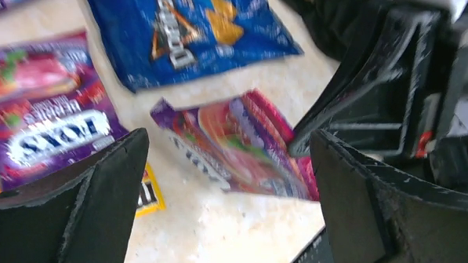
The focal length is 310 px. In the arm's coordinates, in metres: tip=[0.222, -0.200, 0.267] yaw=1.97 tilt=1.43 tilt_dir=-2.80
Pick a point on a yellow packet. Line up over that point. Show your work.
Yellow packet: pixel (150, 201)
Where the gripper would land: (145, 220)
Error right in the image ≈ 0.001 m
Error up in the image ≈ 0.017 m
Image right, in the arm's axes = (cos(yaw), sin(yaw)) = (cos(1.97), sin(1.97)) = (-0.389, 0.921)
Image up, in the arm's axes = (-sin(yaw), cos(yaw)) = (-0.921, -0.389)
Move = error right × image right + error up × image up = 0.001 × (-0.389, 0.921) + 0.017 × (-0.921, -0.389) = (-0.016, -0.006) m
New position = tip + move = (0.222, -0.200) + (-0.016, -0.006) = (0.206, -0.206) m
Length of the move = √((-0.016)² + (-0.006)²) = 0.017 m
Lined up already (within 0.02 m)? 0.017 < 0.02, so yes
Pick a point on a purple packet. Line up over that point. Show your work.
Purple packet: pixel (48, 113)
Where the gripper would land: (145, 220)
Error right in the image ≈ -0.122 m
Error up in the image ≈ 0.092 m
Image right, in the arm's axes = (cos(yaw), sin(yaw)) = (cos(1.97), sin(1.97)) = (-0.389, 0.921)
Image up, in the arm's axes = (-sin(yaw), cos(yaw)) = (-0.921, -0.389)
Move = error right × image right + error up × image up = -0.122 × (-0.389, 0.921) + 0.092 × (-0.921, -0.389) = (-0.037, -0.148) m
New position = tip + move = (0.222, -0.200) + (-0.037, -0.148) = (0.185, -0.348) m
Length of the move = √((-0.037)² + (-0.148)²) = 0.153 m
Lined up already (within 0.02 m)? 0.153 ≥ 0.02, so no
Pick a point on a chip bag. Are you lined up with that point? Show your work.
Chip bag: pixel (168, 34)
Where the gripper would land: (145, 220)
Error right in the image ≈ -0.007 m (measured parallel to the ground, though from here the point appears right of the landing spot)
Error up in the image ≈ 0.250 m
Image right, in the arm's axes = (cos(yaw), sin(yaw)) = (cos(1.97), sin(1.97)) = (-0.389, 0.921)
Image up, in the arm's axes = (-sin(yaw), cos(yaw)) = (-0.921, -0.389)
Move = error right × image right + error up × image up = -0.007 × (-0.389, 0.921) + 0.250 × (-0.921, -0.389) = (-0.228, -0.104) m
New position = tip + move = (0.222, -0.200) + (-0.228, -0.104) = (-0.006, -0.304) m
Length of the move = √((-0.228)² + (-0.104)²) = 0.251 m
Lined up (within 0.02 m)? 0.251 ≥ 0.02, so no
